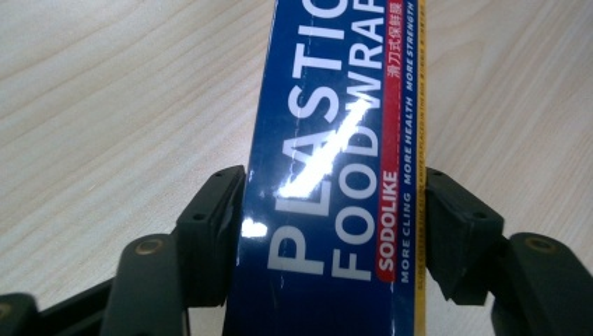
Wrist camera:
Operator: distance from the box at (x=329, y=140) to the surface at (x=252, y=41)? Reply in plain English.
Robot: 8.4 centimeters or so.
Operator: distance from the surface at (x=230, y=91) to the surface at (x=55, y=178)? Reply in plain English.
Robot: 7.7 centimeters or so.
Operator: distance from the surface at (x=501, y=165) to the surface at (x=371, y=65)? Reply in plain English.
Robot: 10.3 centimeters or so.
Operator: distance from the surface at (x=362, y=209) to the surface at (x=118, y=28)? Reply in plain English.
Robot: 13.3 centimeters or so.
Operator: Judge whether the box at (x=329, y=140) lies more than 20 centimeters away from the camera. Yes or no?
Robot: No
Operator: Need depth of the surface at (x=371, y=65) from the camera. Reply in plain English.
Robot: Roughly 9.2 centimeters from the viewpoint.
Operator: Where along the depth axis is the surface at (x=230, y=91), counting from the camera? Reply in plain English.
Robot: Maybe 13.6 centimeters.
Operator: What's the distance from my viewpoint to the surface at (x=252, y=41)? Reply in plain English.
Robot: That's 14.4 centimeters.
